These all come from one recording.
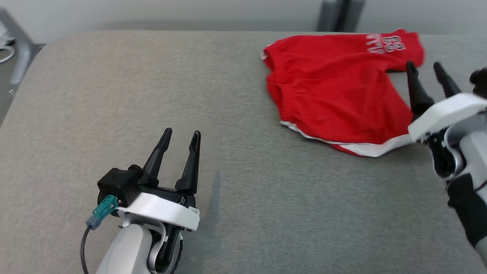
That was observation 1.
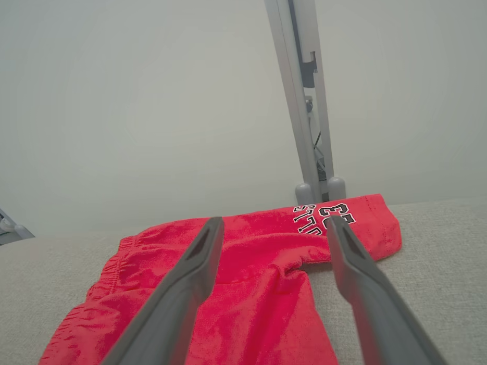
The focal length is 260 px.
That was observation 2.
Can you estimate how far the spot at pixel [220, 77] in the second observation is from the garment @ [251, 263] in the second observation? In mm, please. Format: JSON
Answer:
{"answer_mm": 392}
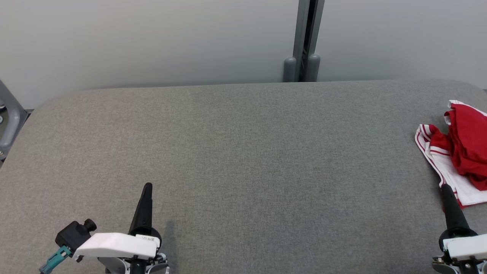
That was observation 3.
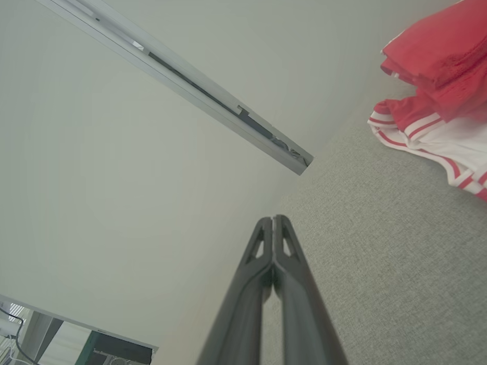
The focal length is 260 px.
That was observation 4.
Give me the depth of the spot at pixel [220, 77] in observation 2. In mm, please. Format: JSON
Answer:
{"answer_mm": 513}
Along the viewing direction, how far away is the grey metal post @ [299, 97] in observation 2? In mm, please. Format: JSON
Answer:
{"answer_mm": 495}
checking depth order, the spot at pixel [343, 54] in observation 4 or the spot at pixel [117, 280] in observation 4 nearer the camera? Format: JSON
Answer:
{"answer": "spot at pixel [343, 54] in observation 4"}
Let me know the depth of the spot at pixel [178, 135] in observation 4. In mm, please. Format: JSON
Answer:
{"answer_mm": 720}
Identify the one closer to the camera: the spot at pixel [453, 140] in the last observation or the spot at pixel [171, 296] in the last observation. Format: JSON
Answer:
{"answer": "spot at pixel [453, 140] in the last observation"}
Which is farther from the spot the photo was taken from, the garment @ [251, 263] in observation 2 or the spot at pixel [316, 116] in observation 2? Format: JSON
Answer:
{"answer": "spot at pixel [316, 116] in observation 2"}
